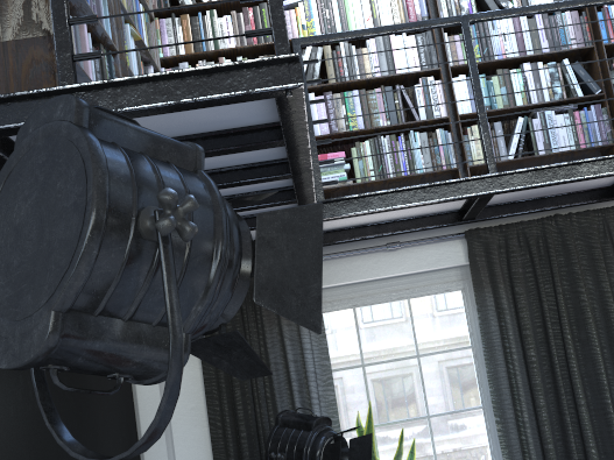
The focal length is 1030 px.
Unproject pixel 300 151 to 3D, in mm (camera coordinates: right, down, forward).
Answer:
(-22, -264, 3496)

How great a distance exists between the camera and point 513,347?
5.64 meters

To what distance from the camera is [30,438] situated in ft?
11.8

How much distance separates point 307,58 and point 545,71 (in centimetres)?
135

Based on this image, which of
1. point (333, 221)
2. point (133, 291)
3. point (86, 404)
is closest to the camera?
point (133, 291)

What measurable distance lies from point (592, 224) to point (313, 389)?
1.82 metres

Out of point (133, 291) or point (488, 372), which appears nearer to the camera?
point (133, 291)

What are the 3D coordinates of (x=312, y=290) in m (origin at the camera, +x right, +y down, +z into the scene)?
(0.01, 0.09, 1.60)

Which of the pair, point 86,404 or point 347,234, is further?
point 347,234

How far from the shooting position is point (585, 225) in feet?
18.9

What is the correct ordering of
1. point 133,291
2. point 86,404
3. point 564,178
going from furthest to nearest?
point 564,178 → point 86,404 → point 133,291

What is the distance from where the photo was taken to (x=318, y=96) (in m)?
5.92

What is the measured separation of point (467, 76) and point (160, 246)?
4.67 metres

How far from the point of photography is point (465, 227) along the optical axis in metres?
5.88

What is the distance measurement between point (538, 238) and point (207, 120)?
3.02 metres

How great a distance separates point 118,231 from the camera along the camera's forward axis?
1.37 m

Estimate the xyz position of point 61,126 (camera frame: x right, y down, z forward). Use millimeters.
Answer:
(-335, -143, 1446)

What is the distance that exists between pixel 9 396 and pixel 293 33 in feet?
9.93

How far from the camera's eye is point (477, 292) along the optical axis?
5751 mm

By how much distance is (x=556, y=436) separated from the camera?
18.4ft

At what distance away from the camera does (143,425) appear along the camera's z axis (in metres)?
5.51

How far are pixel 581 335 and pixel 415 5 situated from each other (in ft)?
6.86

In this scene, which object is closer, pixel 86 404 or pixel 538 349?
pixel 86 404
